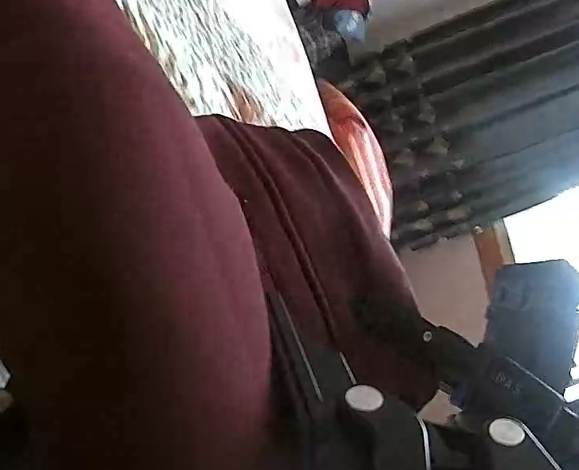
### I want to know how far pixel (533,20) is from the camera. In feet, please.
9.0 ft.

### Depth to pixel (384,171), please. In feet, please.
Estimated at 6.3 ft.

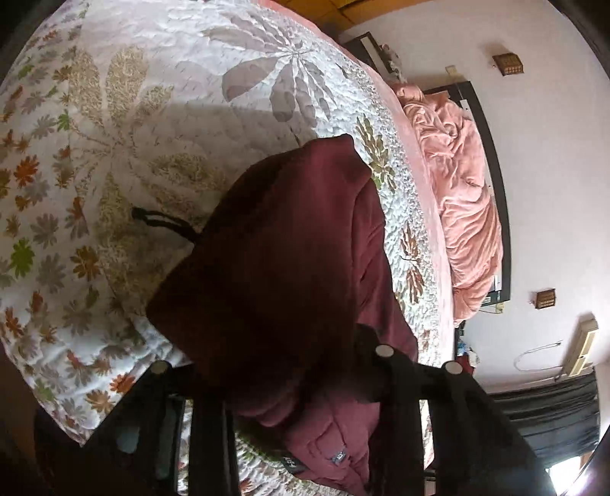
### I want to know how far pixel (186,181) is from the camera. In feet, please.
0.4 ft.

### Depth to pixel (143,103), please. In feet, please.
Estimated at 0.3 ft.

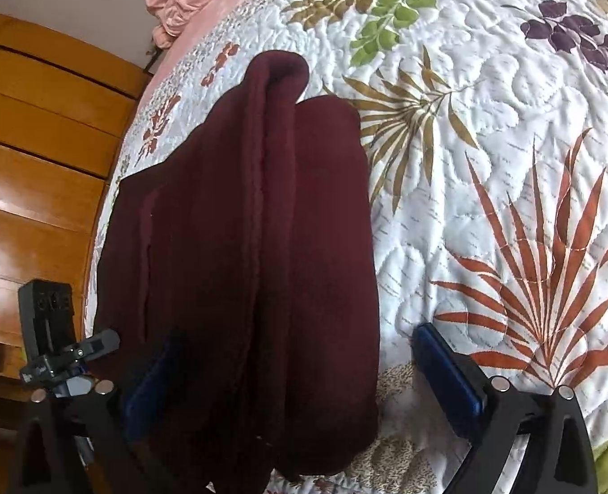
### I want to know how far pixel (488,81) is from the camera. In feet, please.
0.3 ft.

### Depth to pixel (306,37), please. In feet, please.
Estimated at 0.6 ft.

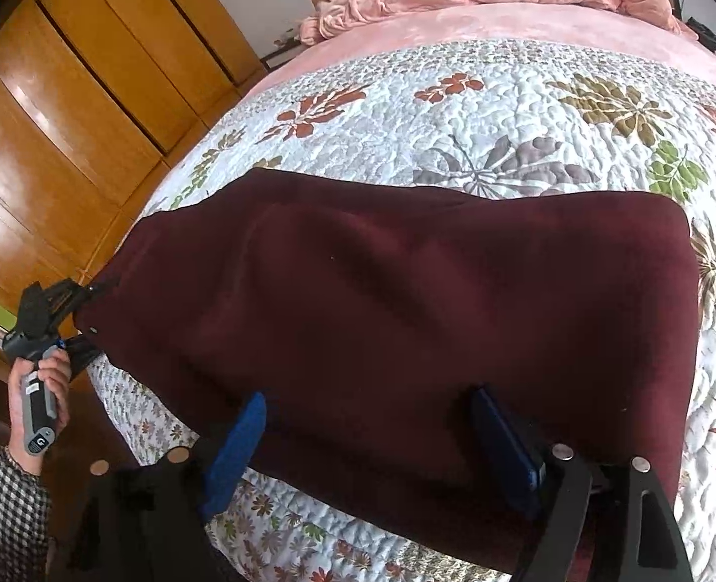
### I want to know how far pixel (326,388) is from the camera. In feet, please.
0.4 ft.

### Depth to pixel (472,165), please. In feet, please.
Estimated at 0.7 ft.

